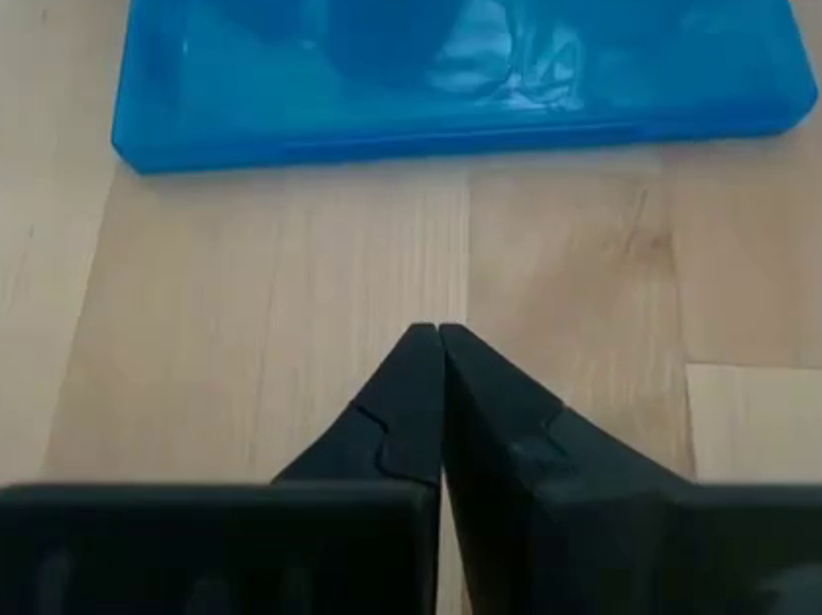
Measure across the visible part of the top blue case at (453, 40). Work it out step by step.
Real size ≈ 17.7 cm
Edges: (126, 40), (799, 40)
Size in the image = 799 - 126 = 673 px
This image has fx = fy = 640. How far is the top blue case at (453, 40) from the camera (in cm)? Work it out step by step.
Depth = focal length × real size / size in the image = 640 × 17.7 / 673 = 16.8 cm
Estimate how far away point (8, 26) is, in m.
0.187
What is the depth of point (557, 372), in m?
0.139
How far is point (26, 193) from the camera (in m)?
0.165
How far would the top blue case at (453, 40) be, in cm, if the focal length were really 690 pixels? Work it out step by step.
Depth = focal length × real size / size in the image = 690 × 17.7 / 673 = 18.1 cm
